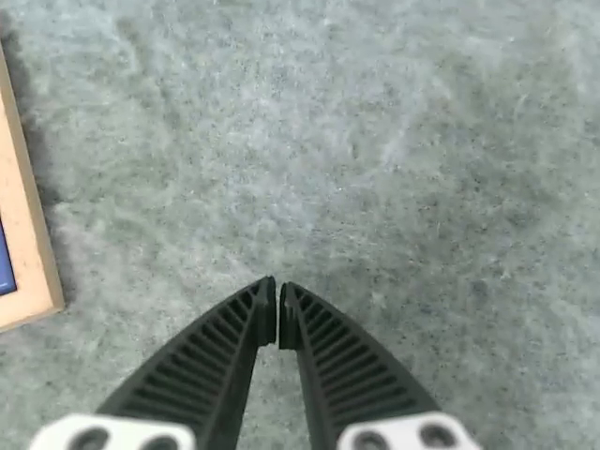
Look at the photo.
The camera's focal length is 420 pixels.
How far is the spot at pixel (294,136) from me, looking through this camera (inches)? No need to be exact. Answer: 6 inches.
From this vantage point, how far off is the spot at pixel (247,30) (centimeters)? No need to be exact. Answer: 17 centimeters.
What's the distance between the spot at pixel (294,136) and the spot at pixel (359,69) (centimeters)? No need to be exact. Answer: 4 centimeters.
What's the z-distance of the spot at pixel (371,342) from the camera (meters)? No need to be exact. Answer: 0.10 meters.
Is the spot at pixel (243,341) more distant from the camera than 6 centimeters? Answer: Yep.
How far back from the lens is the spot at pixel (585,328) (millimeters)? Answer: 146 millimeters.
